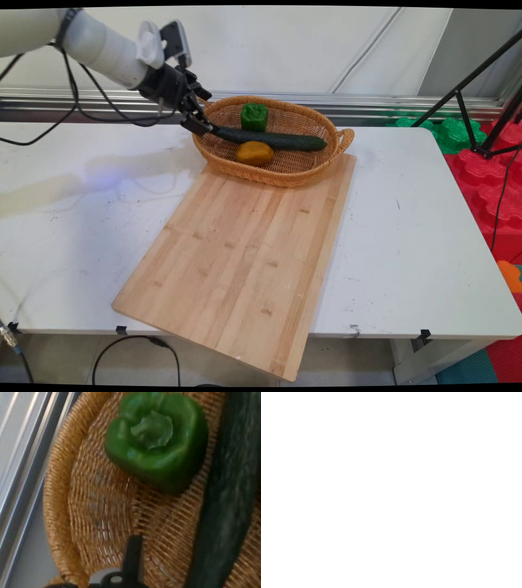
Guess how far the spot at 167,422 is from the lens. 29.7 cm
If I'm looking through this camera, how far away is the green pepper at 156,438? 29.8 cm
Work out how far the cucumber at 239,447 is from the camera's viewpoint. 29.1 cm
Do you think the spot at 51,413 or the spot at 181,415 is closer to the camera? the spot at 181,415
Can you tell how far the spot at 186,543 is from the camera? 33.8 cm
